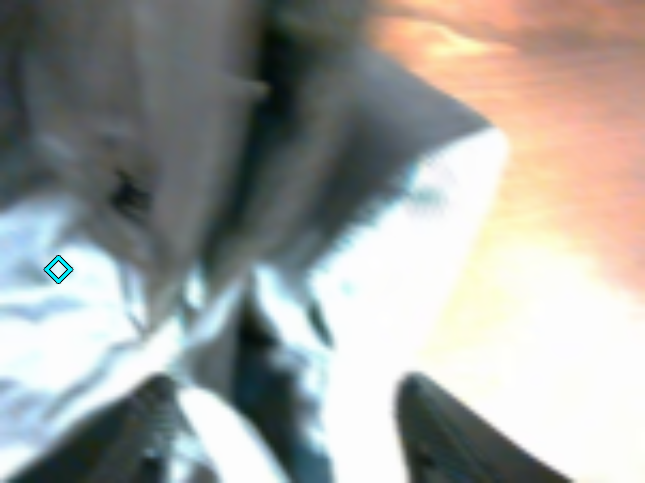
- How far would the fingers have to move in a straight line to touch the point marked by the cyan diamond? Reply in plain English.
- approx 12.7 cm
